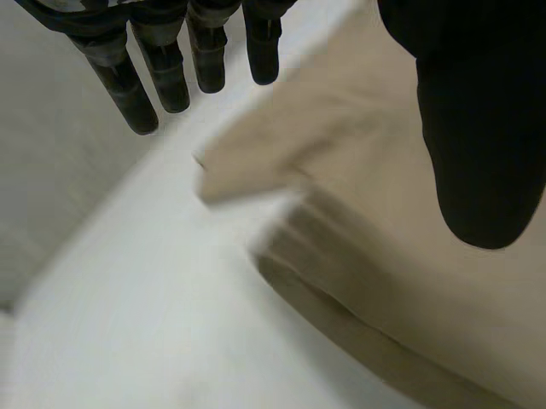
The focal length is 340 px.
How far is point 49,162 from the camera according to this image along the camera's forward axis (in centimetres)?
65.6

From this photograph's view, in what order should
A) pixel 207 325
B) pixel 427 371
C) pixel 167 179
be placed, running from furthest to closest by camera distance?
pixel 167 179, pixel 207 325, pixel 427 371

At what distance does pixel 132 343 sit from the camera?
351 millimetres

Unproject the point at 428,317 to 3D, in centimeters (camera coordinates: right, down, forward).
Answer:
(9.5, 6.8, 20.4)

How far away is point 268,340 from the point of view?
0.255 m

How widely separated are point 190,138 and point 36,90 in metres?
0.293

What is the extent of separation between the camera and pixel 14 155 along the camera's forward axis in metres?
0.622

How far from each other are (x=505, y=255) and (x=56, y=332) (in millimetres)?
553

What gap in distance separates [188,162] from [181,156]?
4.5 centimetres

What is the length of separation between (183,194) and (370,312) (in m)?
0.363

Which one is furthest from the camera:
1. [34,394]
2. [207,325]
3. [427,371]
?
[34,394]

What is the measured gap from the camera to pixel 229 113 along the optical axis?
0.614 metres

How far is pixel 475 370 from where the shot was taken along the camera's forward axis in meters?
0.175

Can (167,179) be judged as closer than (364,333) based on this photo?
No

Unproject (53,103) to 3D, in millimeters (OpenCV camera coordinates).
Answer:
(-422, -199, 634)

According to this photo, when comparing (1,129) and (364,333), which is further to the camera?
(1,129)

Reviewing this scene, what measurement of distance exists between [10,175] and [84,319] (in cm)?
36.8

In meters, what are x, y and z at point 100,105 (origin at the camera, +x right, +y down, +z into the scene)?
(-0.354, -0.209, 0.678)

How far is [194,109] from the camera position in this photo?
73.6 cm

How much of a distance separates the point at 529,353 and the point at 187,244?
0.342 metres

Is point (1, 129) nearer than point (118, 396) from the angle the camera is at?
No

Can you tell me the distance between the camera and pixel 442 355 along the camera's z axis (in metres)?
0.187

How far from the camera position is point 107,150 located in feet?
2.322
